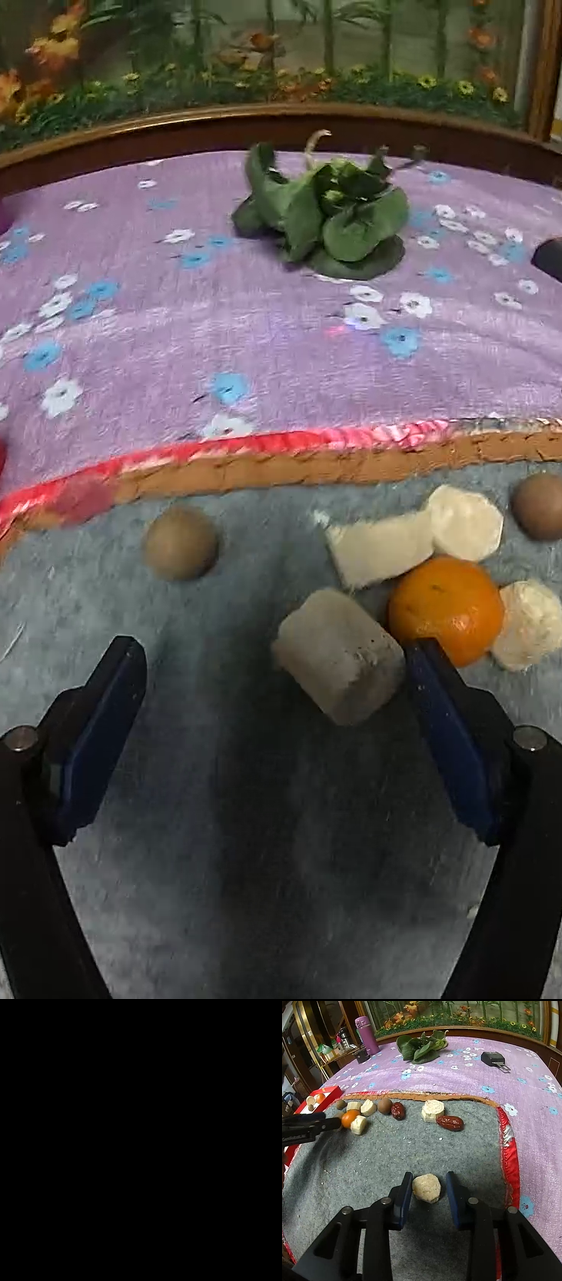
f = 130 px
Between point (412, 1146) and the pale chunk at (427, 1187), what's the distance (centimeters)? -> 5.9
Which is nearer to us in this shot, the pale chunk at (427, 1187) or point (451, 1057)? -> pale chunk at (427, 1187)
Is it the case that point (420, 1229) is closer to the camera than point (498, 1085)? -> yes
If I drew a straight line from point (392, 1160) to point (451, 1057), how long would it be (centimeters)? -> 30.6
Compute the depth of point (392, 1081) in camera coordinates. Use centimeters. -> 26.5
